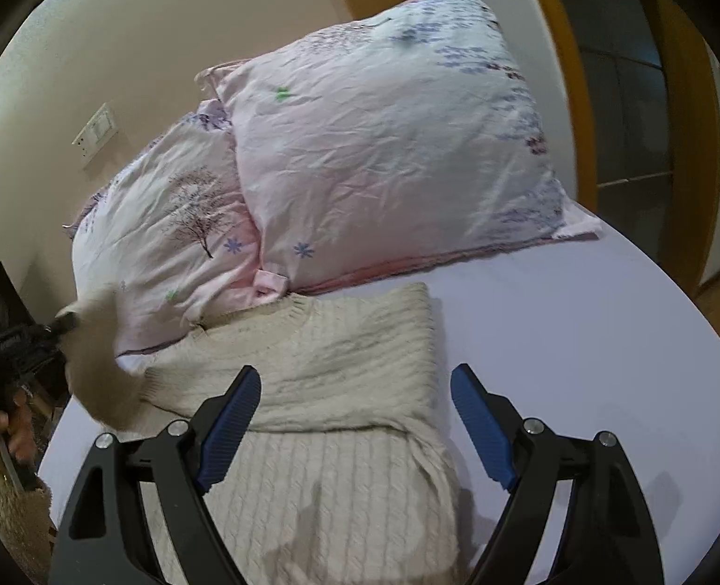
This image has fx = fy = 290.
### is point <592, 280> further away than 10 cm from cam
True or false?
true

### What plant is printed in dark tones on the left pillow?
A bare tree

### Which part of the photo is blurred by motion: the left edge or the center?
The left edge

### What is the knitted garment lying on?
The knitted garment is lying on a bed with a pale sheet.

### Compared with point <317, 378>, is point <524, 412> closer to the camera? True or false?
true

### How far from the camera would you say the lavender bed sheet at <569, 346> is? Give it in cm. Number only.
20.1

